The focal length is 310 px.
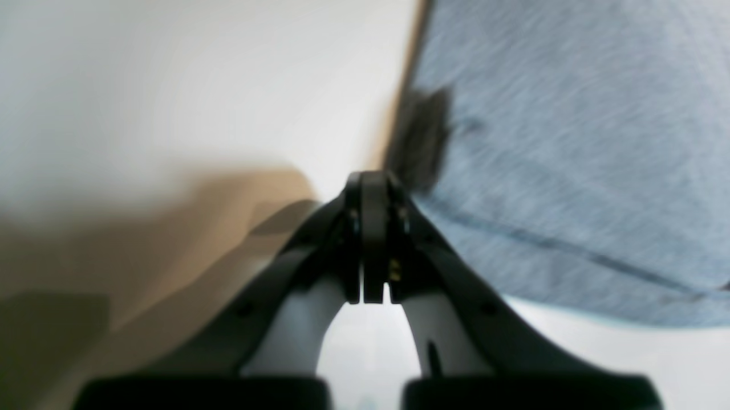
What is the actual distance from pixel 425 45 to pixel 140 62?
13.2 cm

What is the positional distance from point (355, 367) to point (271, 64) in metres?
0.141

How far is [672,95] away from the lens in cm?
23.1

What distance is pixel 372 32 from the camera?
6.16 inches

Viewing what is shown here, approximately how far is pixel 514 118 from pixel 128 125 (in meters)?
0.190

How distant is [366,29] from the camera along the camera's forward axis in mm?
156

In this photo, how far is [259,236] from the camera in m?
0.130

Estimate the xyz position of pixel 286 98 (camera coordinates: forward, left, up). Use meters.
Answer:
(0.140, 0.038, 0.050)

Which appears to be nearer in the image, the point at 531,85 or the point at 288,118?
the point at 288,118

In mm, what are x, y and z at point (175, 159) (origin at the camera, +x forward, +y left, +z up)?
(123, 78, 20)

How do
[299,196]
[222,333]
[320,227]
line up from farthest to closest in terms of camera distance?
[299,196]
[320,227]
[222,333]

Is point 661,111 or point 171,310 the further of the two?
point 661,111

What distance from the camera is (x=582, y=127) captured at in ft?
0.650

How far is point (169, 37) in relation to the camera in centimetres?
12.8

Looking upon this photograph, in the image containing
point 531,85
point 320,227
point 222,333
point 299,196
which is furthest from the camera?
point 531,85

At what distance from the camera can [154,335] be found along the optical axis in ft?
0.375

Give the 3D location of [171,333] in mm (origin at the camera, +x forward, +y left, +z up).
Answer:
(116, 75, -47)

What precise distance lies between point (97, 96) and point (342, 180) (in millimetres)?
100

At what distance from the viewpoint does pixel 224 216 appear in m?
0.127

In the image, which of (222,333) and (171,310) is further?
(171,310)

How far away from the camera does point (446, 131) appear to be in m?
0.160

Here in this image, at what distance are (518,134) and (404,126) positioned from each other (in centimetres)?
7.4

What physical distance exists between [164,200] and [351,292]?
0.082 metres
